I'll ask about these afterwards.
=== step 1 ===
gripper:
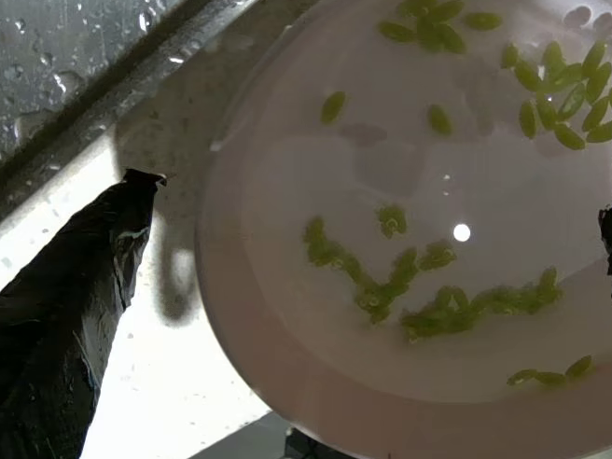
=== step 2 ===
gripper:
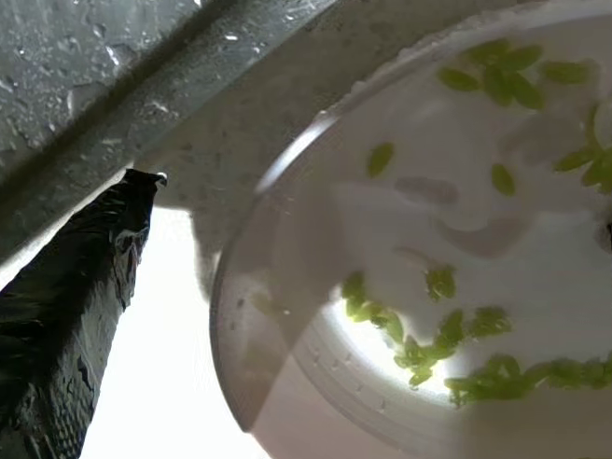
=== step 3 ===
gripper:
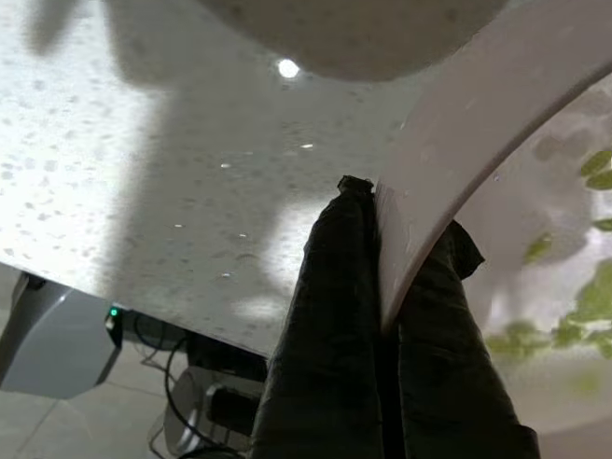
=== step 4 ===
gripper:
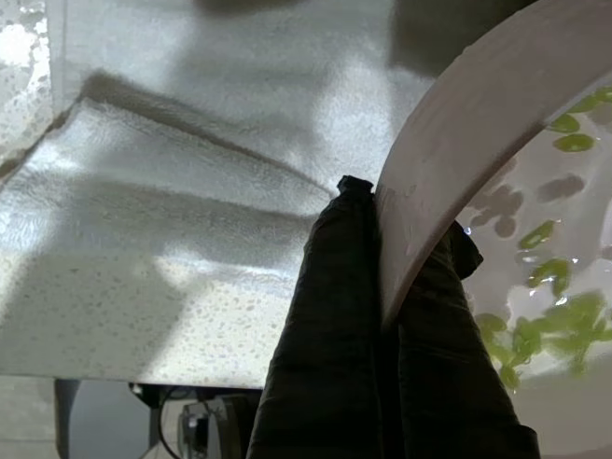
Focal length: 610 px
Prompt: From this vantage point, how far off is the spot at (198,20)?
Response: Approx. 29.2 cm

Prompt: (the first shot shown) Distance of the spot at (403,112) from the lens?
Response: Approx. 15.4 cm

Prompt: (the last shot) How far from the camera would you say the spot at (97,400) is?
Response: Approx. 113.3 cm

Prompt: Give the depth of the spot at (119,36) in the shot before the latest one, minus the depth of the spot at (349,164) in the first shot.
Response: 3.7 cm

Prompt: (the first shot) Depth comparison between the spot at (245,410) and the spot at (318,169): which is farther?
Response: The spot at (245,410)

